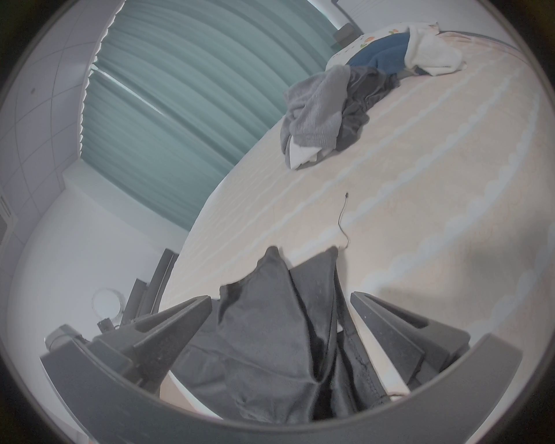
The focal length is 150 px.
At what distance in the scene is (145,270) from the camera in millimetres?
1848

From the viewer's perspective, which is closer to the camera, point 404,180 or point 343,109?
point 404,180

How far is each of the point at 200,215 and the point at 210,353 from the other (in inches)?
49.98

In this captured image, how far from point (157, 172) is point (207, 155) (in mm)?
823

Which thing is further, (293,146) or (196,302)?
(293,146)

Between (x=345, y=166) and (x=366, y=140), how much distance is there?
0.062 metres

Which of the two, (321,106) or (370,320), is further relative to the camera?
(321,106)

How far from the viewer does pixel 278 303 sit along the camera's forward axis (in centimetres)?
15.6

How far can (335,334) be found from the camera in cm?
10.2

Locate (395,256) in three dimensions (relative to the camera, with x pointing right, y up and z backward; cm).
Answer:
(10.2, -3.0, -10.8)

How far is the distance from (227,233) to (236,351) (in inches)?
13.13

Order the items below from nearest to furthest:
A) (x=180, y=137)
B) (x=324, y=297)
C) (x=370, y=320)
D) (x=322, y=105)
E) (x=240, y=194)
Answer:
(x=370, y=320)
(x=324, y=297)
(x=322, y=105)
(x=240, y=194)
(x=180, y=137)

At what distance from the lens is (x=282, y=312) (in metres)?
0.144

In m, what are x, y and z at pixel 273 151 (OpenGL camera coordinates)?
(-0.016, 0.289, -0.574)

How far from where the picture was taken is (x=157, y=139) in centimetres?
130.4

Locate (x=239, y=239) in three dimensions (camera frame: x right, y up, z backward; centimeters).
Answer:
(-9.3, -4.2, -35.8)

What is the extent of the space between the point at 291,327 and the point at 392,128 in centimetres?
29.8

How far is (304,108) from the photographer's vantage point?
21.9cm

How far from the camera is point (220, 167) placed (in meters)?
1.621

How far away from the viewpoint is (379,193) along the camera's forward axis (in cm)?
14.9

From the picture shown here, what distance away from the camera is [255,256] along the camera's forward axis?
0.876 feet

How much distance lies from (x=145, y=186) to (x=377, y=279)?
2.686 m

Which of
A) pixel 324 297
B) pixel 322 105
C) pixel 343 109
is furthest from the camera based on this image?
pixel 343 109
